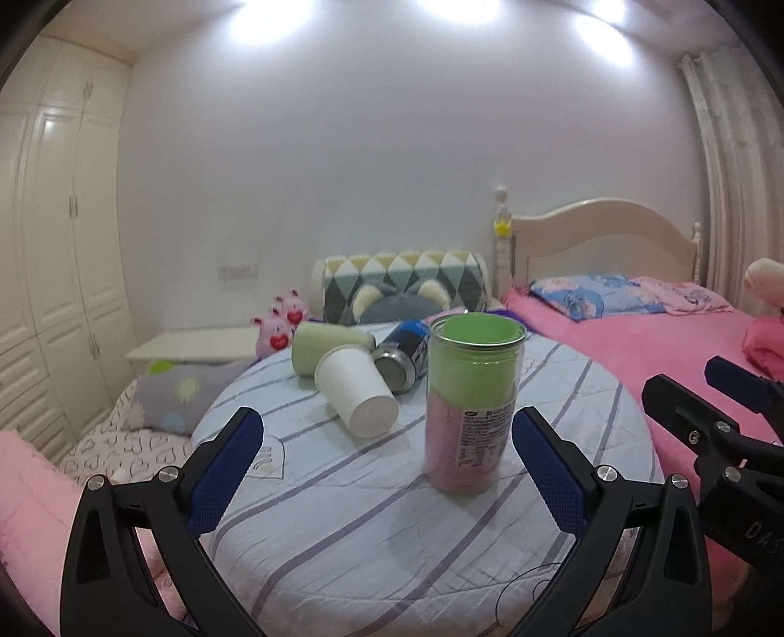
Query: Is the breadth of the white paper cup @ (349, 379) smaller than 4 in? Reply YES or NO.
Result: YES
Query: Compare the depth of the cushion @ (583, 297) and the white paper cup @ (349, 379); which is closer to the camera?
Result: The white paper cup
